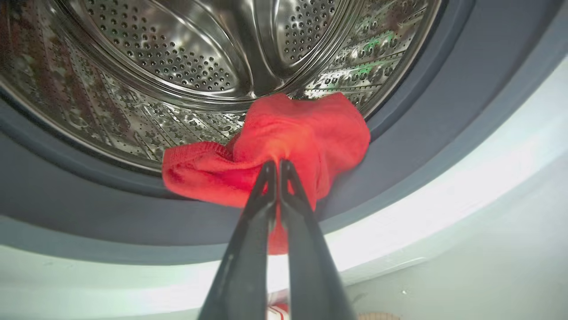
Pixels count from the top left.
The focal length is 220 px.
**Report the depth value at the point at [412, 108]. A rough figure will do.**
8 inches

**Report the depth value at the point at [451, 210]. A rough figure will do.**
9 inches

**Report the depth value at the point at [143, 145]. A rough figure will do.**
8 inches

**Report the depth value at the point at [412, 304]. A rough figure will do.**
16 inches

